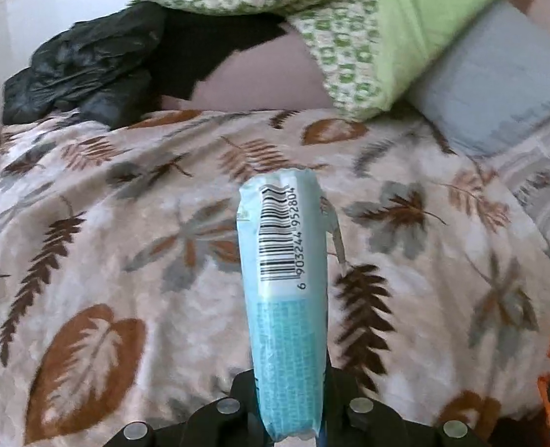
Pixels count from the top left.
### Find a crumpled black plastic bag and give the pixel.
column 83, row 66

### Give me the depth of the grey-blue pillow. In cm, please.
44.7 cm

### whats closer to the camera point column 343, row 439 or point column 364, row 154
point column 343, row 439

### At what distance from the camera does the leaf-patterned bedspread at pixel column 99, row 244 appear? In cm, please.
31.4 cm

